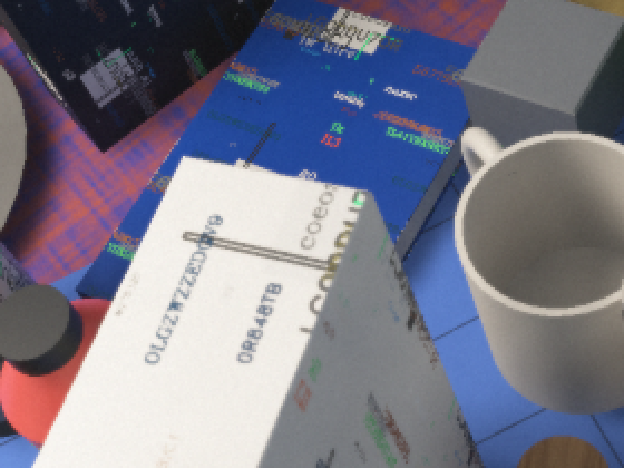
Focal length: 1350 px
distance from the block @ x=551, y=70 to the spot at x=609, y=112: 41 mm
the spot at x=308, y=130 camera depth: 630 mm
depth at the block @ x=551, y=70: 567 mm
relative depth the spot at x=609, y=112 wrt the spot at x=424, y=442: 133 mm
foreground pick, the spot at x=226, y=215 vs the mug @ x=553, y=255: the spot at x=226, y=215
the spot at x=293, y=157 z-depth: 624 mm
the spot at x=317, y=83 observed depth: 643 mm
the spot at x=493, y=148 z distance from camera: 529 mm
